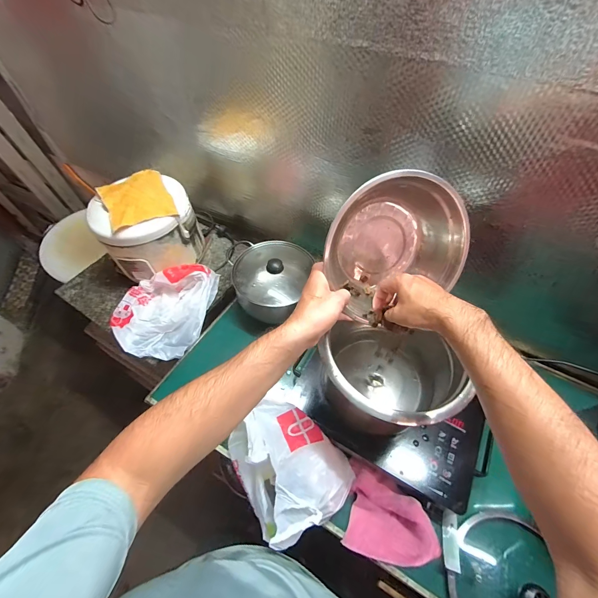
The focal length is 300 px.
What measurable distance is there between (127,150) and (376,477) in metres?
1.934

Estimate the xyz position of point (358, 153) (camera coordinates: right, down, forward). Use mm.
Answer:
(129, -315, 649)

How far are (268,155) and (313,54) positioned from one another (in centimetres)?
27.8

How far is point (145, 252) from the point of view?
81.9 centimetres

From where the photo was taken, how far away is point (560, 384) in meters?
0.785

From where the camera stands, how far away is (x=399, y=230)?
51.3 centimetres

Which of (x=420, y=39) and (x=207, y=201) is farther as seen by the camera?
(x=207, y=201)

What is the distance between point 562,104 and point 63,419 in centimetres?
232.9

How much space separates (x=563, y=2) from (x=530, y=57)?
0.056m

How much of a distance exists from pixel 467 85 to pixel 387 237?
26.4 cm

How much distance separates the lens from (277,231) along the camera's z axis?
106.3 cm

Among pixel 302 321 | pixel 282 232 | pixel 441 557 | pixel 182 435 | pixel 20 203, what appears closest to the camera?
pixel 182 435

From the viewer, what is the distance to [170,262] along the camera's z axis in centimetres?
87.7

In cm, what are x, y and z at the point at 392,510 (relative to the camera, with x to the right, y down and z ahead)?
(18.2, 41.2, 58.5)

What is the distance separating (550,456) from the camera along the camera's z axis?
0.786 feet

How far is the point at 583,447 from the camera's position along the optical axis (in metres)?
0.235

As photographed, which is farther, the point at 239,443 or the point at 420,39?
the point at 239,443

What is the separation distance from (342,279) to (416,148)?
0.312 metres

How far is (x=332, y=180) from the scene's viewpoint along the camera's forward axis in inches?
28.74

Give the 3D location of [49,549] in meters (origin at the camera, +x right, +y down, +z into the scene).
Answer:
(-0.185, 0.187, 0.230)

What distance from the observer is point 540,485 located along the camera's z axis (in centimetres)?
24.6

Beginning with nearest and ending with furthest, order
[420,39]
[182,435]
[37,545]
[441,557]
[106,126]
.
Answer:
[37,545], [182,435], [420,39], [441,557], [106,126]

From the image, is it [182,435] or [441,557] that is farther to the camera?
[441,557]
